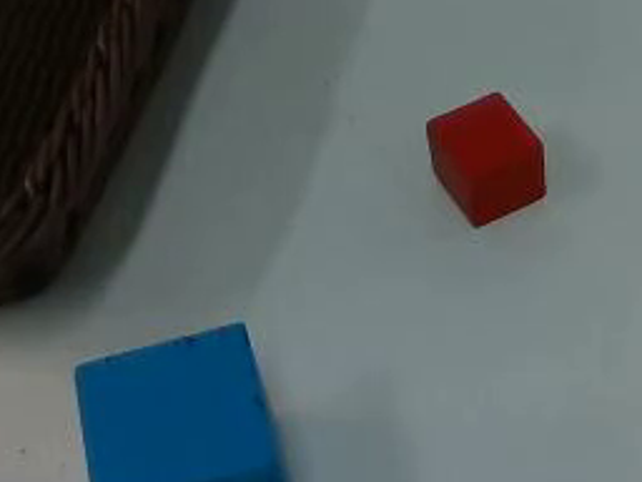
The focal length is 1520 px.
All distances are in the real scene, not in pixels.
**Question:** What distance is there between pixel [357, 307] and pixel [242, 96]?
**Answer:** roughly 0.113 m

**Question:** Is pixel [405, 164] less than 1.1 m away from where the picture was taken?
**Answer:** yep

**Question:** camera to pixel [242, 96] distance pls
**Answer:** roughly 0.574 m

**Question:** Depth reading at pixel [3, 415]?
**Answer:** roughly 0.492 m

**Question:** Say the depth of pixel [357, 307].
**Answer:** roughly 0.500 m

